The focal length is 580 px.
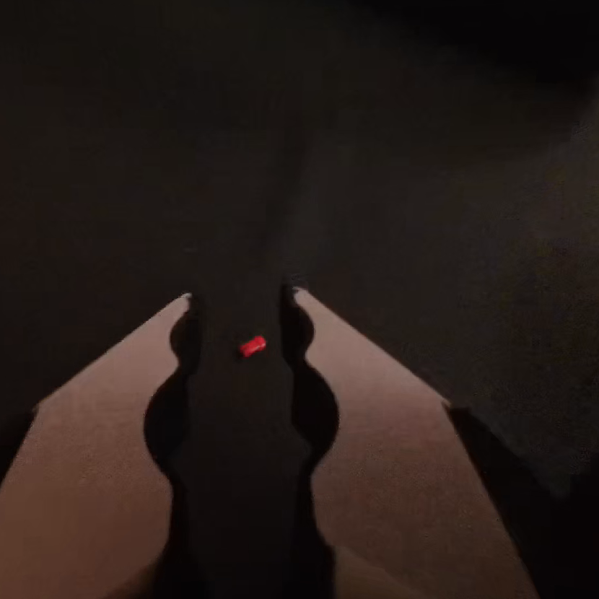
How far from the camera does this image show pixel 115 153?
0.260 m

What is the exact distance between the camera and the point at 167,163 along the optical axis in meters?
0.266

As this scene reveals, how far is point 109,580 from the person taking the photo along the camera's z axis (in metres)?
0.064

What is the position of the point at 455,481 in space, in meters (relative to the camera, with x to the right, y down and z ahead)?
(0.022, 0.026, 0.082)

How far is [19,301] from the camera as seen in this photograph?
8.52 inches

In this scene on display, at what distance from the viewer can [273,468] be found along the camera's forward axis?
0.717ft

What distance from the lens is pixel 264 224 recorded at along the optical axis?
0.876 ft

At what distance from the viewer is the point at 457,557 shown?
0.070 m

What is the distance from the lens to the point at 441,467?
84mm

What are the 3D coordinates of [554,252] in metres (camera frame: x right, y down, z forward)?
(0.124, -0.021, 0.302)

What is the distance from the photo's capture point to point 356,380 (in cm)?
10.2
